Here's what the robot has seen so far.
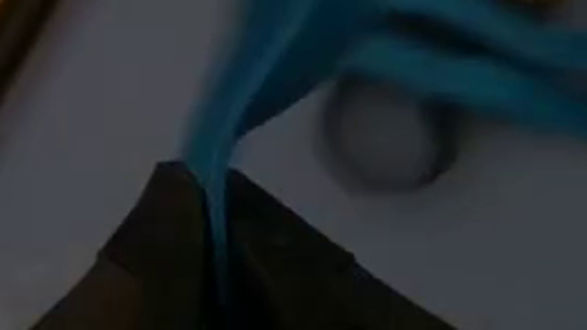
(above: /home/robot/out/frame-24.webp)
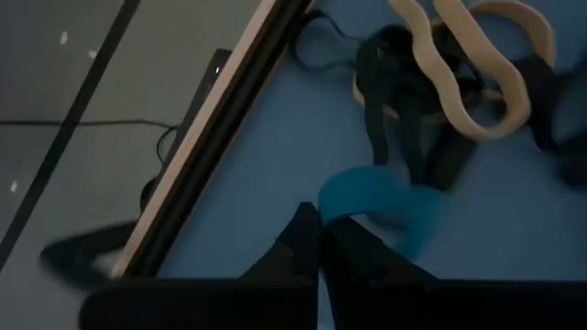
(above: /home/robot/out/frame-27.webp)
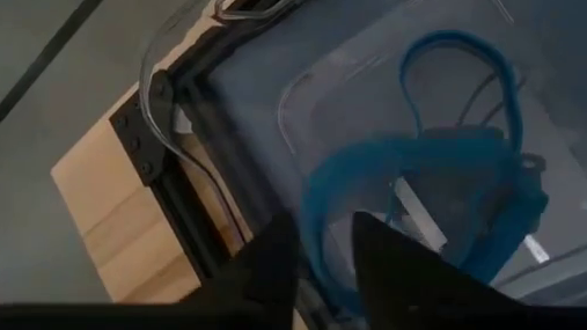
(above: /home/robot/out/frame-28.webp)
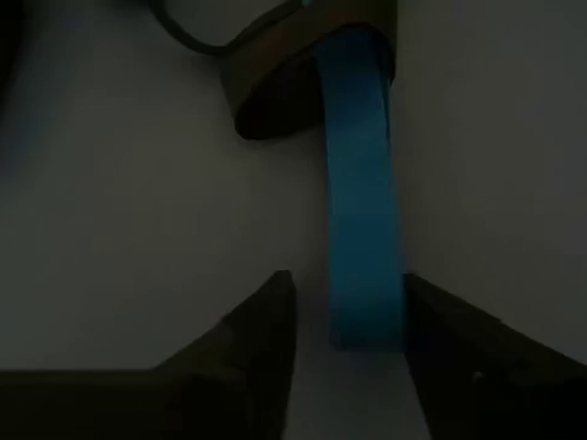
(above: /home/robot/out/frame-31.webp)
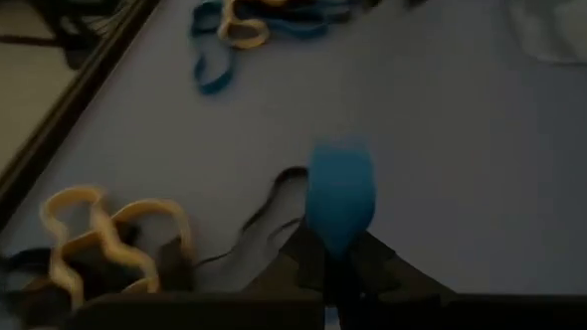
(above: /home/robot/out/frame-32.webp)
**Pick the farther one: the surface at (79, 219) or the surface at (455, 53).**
the surface at (455, 53)

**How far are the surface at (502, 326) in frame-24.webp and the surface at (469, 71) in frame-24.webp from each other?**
approx. 92 mm

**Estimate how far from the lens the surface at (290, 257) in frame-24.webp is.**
approx. 79 mm

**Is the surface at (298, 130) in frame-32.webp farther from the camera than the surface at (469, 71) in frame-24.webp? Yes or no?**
yes

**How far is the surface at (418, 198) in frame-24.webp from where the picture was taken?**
approx. 287 mm

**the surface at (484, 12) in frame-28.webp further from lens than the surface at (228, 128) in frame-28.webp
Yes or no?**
no

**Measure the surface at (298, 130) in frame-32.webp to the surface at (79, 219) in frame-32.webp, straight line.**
approx. 214 mm

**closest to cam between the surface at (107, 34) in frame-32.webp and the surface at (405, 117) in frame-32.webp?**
the surface at (405, 117) in frame-32.webp

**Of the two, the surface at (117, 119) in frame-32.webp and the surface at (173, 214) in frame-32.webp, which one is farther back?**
the surface at (117, 119) in frame-32.webp

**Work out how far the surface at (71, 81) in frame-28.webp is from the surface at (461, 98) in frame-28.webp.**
approx. 1739 mm

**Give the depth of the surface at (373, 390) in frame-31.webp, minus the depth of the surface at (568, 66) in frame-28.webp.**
-75 mm

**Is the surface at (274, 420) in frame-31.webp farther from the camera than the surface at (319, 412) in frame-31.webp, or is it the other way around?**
the surface at (319, 412) in frame-31.webp

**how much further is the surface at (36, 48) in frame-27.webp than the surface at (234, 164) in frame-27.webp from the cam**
approx. 1076 mm

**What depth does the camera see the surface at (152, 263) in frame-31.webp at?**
approx. 115 mm

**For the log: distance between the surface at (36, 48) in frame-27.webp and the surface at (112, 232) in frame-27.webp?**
approx. 1567 mm

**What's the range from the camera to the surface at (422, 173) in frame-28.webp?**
approx. 210 mm

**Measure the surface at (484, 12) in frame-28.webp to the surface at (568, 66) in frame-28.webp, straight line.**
approx. 49 mm

